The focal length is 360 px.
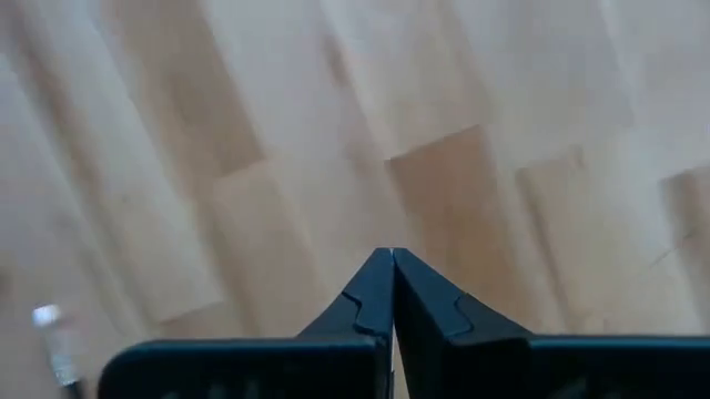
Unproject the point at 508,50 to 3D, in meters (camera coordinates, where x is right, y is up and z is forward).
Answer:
(0.055, 0.056, 0.134)

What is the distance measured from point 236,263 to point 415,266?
0.098 m

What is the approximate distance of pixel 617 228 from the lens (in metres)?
0.137

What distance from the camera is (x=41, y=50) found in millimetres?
157

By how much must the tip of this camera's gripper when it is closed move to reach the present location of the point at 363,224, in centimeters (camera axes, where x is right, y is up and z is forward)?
(-1.0, 0.9, 4.0)

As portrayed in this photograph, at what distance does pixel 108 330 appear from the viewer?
0.567 feet

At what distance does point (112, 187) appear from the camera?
6.38 inches

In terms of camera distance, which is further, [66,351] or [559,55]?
[66,351]

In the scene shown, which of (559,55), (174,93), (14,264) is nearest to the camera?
(559,55)

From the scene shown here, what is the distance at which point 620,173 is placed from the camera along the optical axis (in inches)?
5.29

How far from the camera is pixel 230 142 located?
0.152 metres

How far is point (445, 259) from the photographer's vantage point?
14.7 centimetres

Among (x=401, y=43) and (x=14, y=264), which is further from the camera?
(x=14, y=264)

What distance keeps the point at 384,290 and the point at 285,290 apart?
0.093m

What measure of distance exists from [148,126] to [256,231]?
66 millimetres

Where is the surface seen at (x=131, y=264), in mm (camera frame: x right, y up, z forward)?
(-107, -30, 166)

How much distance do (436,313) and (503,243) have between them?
0.288 ft

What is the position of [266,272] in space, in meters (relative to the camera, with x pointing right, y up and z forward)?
(-0.042, -0.031, 0.158)

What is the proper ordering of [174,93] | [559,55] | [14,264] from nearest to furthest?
[559,55]
[174,93]
[14,264]

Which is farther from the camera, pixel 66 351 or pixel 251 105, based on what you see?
pixel 66 351

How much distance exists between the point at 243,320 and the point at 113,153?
3.73 inches

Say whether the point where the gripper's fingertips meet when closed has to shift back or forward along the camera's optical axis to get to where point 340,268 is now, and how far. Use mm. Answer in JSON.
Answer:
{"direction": "forward", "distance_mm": 44}

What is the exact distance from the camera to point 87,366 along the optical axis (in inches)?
6.97

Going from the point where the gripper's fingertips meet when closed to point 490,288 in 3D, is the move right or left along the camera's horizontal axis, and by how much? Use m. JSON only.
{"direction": "right", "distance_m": 0.042}

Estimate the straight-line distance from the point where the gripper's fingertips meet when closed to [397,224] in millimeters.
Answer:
40

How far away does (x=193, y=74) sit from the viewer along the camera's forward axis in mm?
150

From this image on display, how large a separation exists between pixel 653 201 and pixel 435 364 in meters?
0.122
